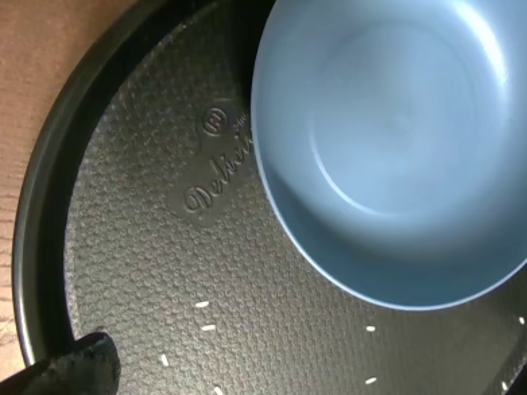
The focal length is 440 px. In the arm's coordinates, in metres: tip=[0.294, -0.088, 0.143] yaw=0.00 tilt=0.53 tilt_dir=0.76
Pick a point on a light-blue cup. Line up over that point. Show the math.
Light-blue cup: at (419, 112)
Going straight down, the gripper lands at: (212, 235)
Gap right in the picture: about 0.124 m
Gap up in the picture: about 0.070 m
Picture right, in the arm's axes = (cos(yaw), sin(yaw)) = (cos(0.00), sin(0.00)) = (1.000, 0.000)
Picture up, in the arm's axes = (-sin(yaw), cos(yaw)) = (0.000, 1.000)
Move = gap right * picture right + gap up * picture up = 0.124 * (1.000, 0.000) + 0.070 * (0.000, 1.000) = (0.124, 0.070) m
New position = tip + move = (0.294, -0.088) + (0.124, 0.070) = (0.418, -0.018) m
Distance to move = sqrt(0.124^2 + 0.070^2) = 0.142 m
Lined up already (within 0.02 m)? 0.142 >= 0.02, so no
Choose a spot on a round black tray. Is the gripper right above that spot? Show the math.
Round black tray: at (197, 18)
Going straight down, the gripper lands at: (212, 235)
Gap right in the picture: about -0.007 m
Gap up in the picture: about 0.110 m
Picture right, in the arm's axes = (cos(yaw), sin(yaw)) = (cos(0.00), sin(0.00)) = (1.000, 0.000)
Picture up, in the arm's axes = (-sin(yaw), cos(yaw)) = (0.000, 1.000)
Move = gap right * picture right + gap up * picture up = -0.007 * (1.000, 0.000) + 0.110 * (0.000, 1.000) = (-0.007, 0.110) m
New position = tip + move = (0.294, -0.088) + (-0.007, 0.110) = (0.287, 0.022) m
Distance to move = sqrt((-0.007)^2 + 0.110^2) = 0.110 m
Lined up (within 0.02 m)? 0.110 >= 0.02, so no
